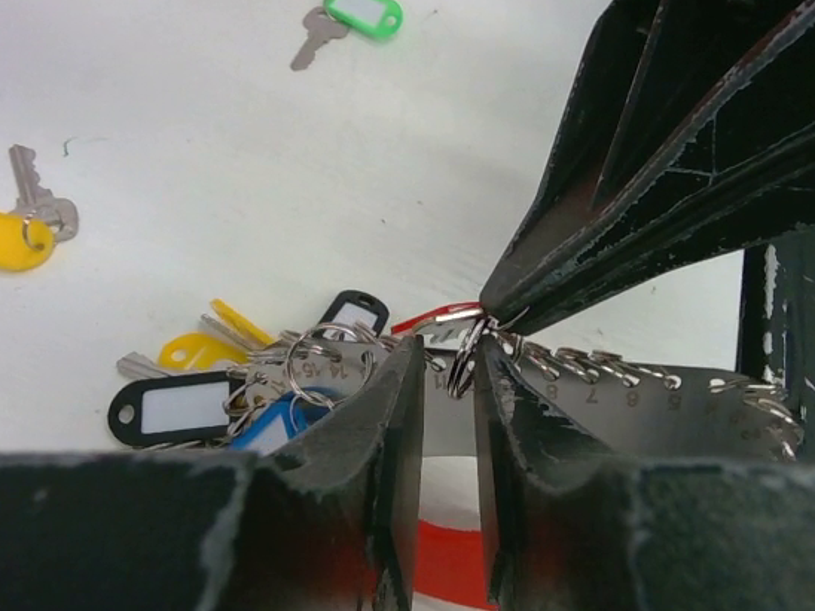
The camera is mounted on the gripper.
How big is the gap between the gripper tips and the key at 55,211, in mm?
It measures 177mm.
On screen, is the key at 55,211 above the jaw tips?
Yes.
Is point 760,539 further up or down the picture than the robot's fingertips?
Point 760,539 is further down in the picture.
